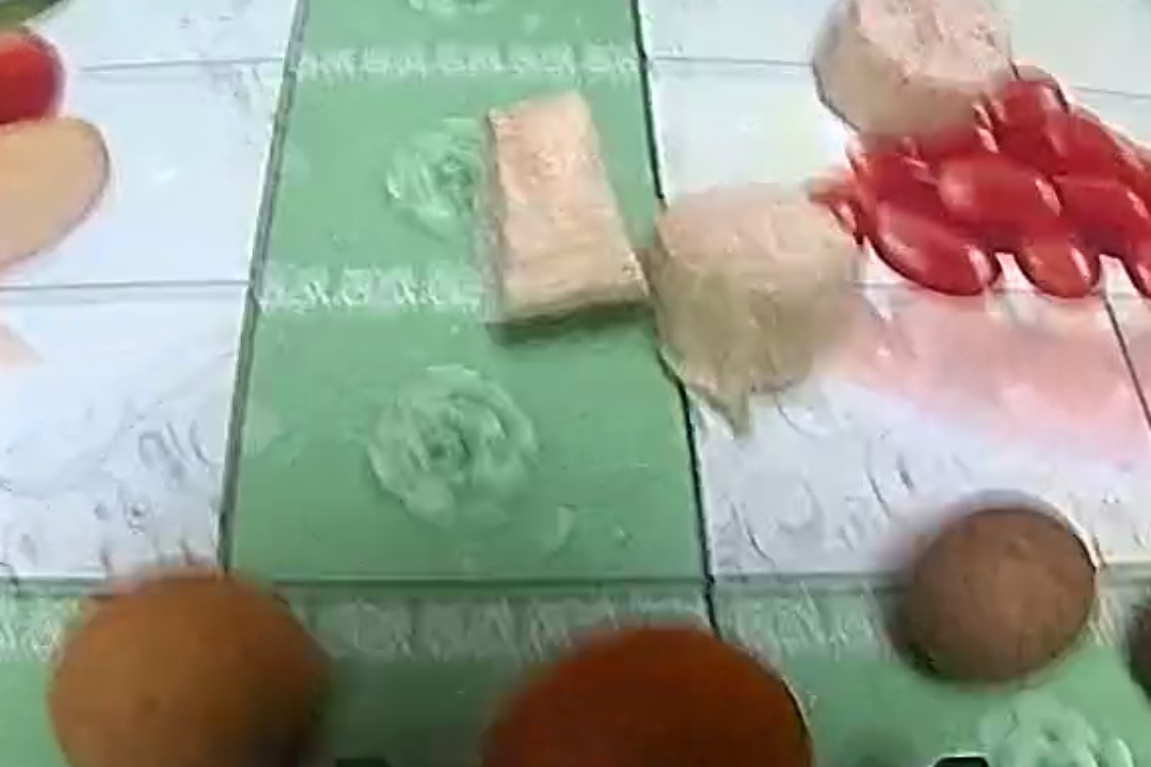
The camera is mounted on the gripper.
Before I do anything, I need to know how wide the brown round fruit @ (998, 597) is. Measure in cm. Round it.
2 cm.

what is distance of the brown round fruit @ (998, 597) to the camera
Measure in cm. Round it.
13 cm.

